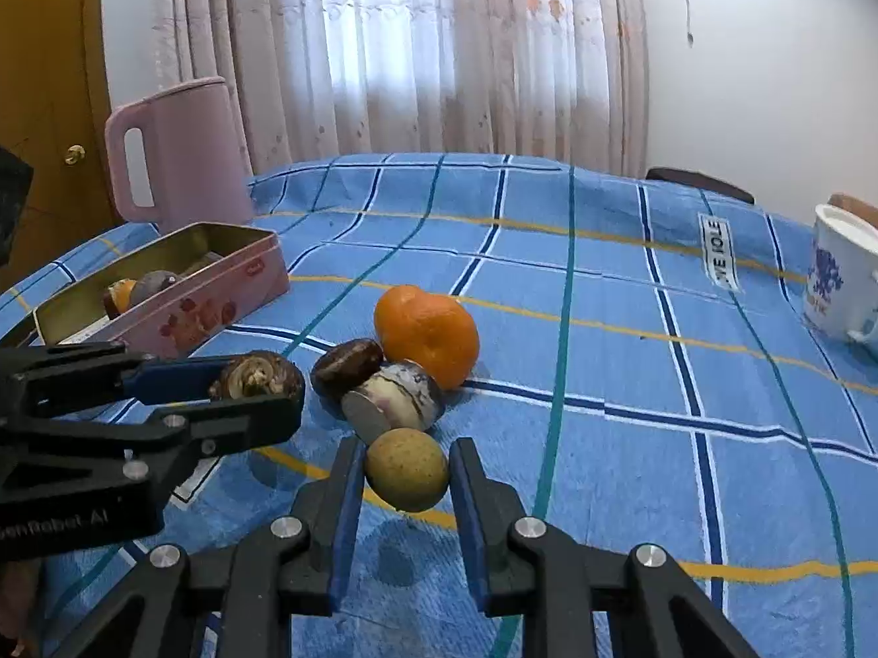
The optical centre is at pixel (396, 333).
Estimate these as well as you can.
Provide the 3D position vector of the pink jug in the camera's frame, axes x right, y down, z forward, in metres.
(-0.262, -0.229, 0.426)
